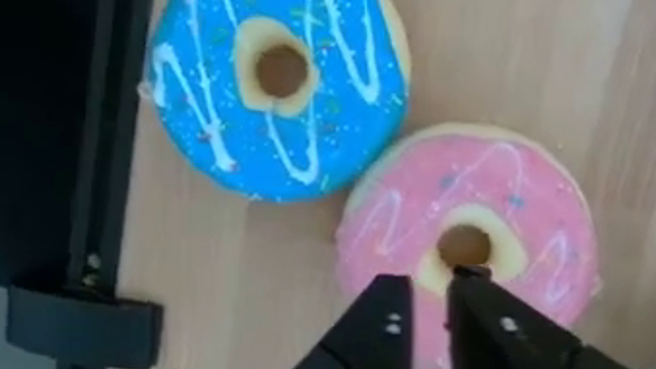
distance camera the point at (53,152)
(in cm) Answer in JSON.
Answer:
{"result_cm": 46.0}
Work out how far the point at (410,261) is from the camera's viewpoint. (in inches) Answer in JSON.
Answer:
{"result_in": 7.7}
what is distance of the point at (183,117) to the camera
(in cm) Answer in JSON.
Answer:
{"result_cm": 19.7}
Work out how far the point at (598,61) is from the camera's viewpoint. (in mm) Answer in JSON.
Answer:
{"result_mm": 206}
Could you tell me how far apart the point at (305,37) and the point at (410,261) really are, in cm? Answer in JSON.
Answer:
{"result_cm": 7.6}
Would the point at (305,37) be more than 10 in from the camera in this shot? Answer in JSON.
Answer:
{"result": false}
